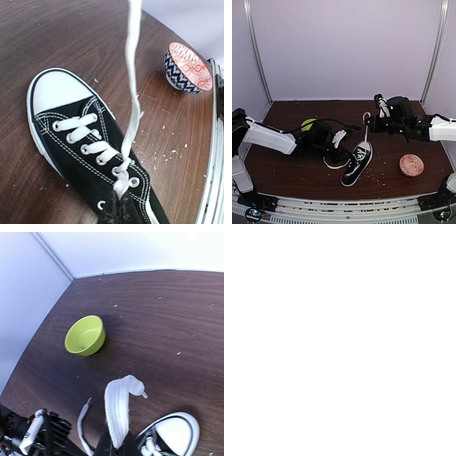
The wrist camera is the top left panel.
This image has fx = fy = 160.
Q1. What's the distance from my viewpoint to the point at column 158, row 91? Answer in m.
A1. roughly 0.273 m

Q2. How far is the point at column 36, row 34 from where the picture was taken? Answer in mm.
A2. roughly 228 mm

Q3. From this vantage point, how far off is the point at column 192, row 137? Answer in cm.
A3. roughly 25.4 cm

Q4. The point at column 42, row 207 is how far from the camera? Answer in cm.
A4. roughly 12.9 cm

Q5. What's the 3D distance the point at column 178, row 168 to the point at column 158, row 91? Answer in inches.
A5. roughly 5.4 in

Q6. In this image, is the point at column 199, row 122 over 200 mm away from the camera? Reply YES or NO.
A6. YES

